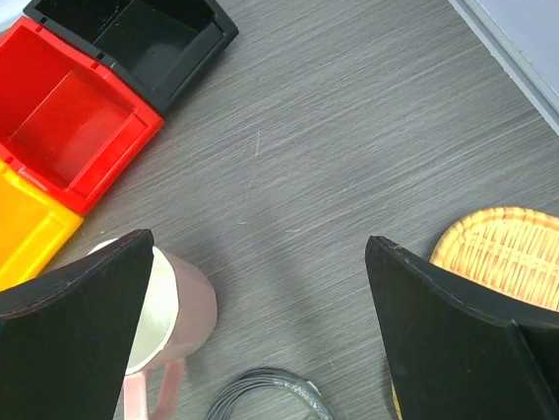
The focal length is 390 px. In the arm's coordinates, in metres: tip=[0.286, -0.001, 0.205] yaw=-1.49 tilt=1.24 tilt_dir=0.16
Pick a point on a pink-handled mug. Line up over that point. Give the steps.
Pink-handled mug: at (178, 314)
Where the gripper would land: (311, 298)
Gap right in the image ≈ -0.068 m
Gap up in the image ≈ -0.020 m
Image right, in the arm's axes = (cos(yaw), sin(yaw)) = (cos(-1.49), sin(-1.49)) = (0.081, -0.997)
Image up, in the arm's axes = (-sin(yaw), cos(yaw)) = (0.997, 0.081)
Move = gap right · image right + gap up · image up = -0.068 · (0.081, -0.997) + (-0.020) · (0.997, 0.081) = (-0.025, 0.066) m
Goal = tip + move = (0.286, -0.001) + (-0.025, 0.066) = (0.261, 0.065) m
Length of the move = √((-0.025)² + 0.066²) = 0.071 m
Lined up already (within 0.02 m)? 0.071 ≥ 0.02, so no
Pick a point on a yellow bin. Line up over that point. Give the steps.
Yellow bin: at (8, 227)
Where the gripper would land: (311, 298)
Gap right in the image ≈ -0.317 m
Gap up in the image ≈ 0.077 m
Image right, in the arm's axes = (cos(yaw), sin(yaw)) = (cos(-1.49), sin(-1.49)) = (0.081, -0.997)
Image up, in the arm's axes = (-sin(yaw), cos(yaw)) = (0.997, 0.081)
Move = gap right · image right + gap up · image up = -0.317 · (0.081, -0.997) + 0.077 · (0.997, 0.081) = (0.051, 0.322) m
Goal = tip + move = (0.286, -0.001) + (0.051, 0.322) = (0.337, 0.321) m
Length of the move = √(0.051² + 0.322²) = 0.326 m
Lined up already (within 0.02 m)? 0.326 ≥ 0.02, so no
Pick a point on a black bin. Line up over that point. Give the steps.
Black bin: at (148, 20)
Where the gripper would land: (311, 298)
Gap right in the image ≈ -0.181 m
Gap up in the image ≈ 0.326 m
Image right, in the arm's axes = (cos(yaw), sin(yaw)) = (cos(-1.49), sin(-1.49)) = (0.081, -0.997)
Image up, in the arm's axes = (-sin(yaw), cos(yaw)) = (0.997, 0.081)
Move = gap right · image right + gap up · image up = -0.181 · (0.081, -0.997) + 0.326 · (0.997, 0.081) = (0.310, 0.207) m
Goal = tip + move = (0.286, -0.001) + (0.310, 0.207) = (0.596, 0.206) m
Length of the move = √(0.310² + 0.207²) = 0.373 m
Lined up already (within 0.02 m)? 0.373 ≥ 0.02, so no
